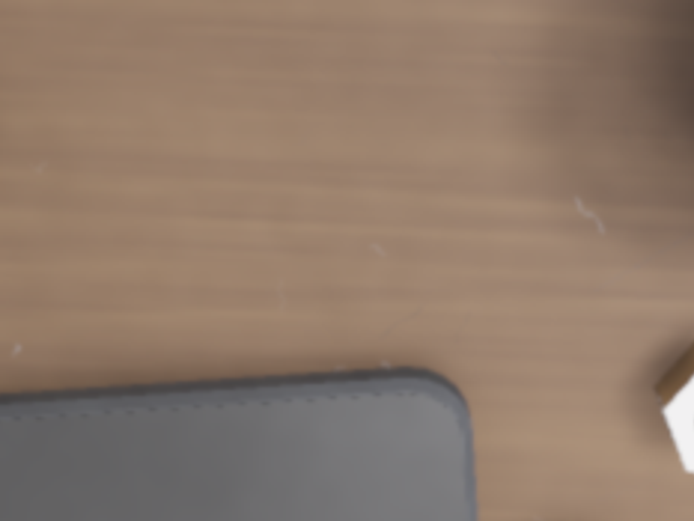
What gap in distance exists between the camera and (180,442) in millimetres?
210

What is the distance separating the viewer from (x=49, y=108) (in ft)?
0.668

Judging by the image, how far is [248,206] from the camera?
207 mm

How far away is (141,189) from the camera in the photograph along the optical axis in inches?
8.14

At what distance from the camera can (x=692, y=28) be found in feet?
0.645

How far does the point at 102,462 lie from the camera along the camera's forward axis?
0.212 m
